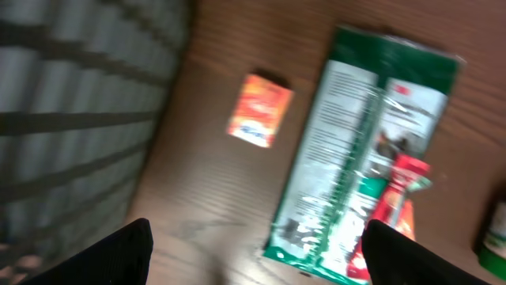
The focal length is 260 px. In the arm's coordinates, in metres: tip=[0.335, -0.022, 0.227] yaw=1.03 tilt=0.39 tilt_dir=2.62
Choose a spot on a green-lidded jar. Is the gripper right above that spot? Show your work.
Green-lidded jar: at (492, 253)
Where the gripper would land: (255, 156)
Offset right in the picture ≈ 0.285 m
Offset up in the picture ≈ -0.111 m
Picture right, in the arm's axes = (cos(yaw), sin(yaw)) = (cos(1.03), sin(1.03)) = (0.515, 0.857)
Picture up, in the arm's axes = (-sin(yaw), cos(yaw)) = (-0.857, 0.515)
Move = offset right × picture right + offset up × picture up = 0.285 × (0.515, 0.857) + (-0.111) × (-0.857, 0.515) = (0.242, 0.187) m
Goal = tip + move = (0.335, -0.022) + (0.242, 0.187) = (0.577, 0.165) m
Length of the move = √(0.242² + 0.187²) = 0.306 m
Lined up (within 0.02 m)? 0.306 ≥ 0.02, so no
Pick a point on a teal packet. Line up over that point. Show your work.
Teal packet: at (387, 80)
Where the gripper would land: (255, 156)
Offset right in the picture ≈ 0.148 m
Offset up in the picture ≈ 0.091 m
Picture right, in the arm's axes = (cos(yaw), sin(yaw)) = (cos(1.03), sin(1.03)) = (0.515, 0.857)
Picture up, in the arm's axes = (-sin(yaw), cos(yaw)) = (-0.857, 0.515)
Move = offset right × picture right + offset up × picture up = 0.148 × (0.515, 0.857) + 0.091 × (-0.857, 0.515) = (-0.002, 0.174) m
Goal = tip + move = (0.335, -0.022) + (-0.002, 0.174) = (0.333, 0.152) m
Length of the move = √((-0.002)² + 0.174²) = 0.174 m
Lined up before moving (within 0.02 m)? 0.174 ≥ 0.02, so no
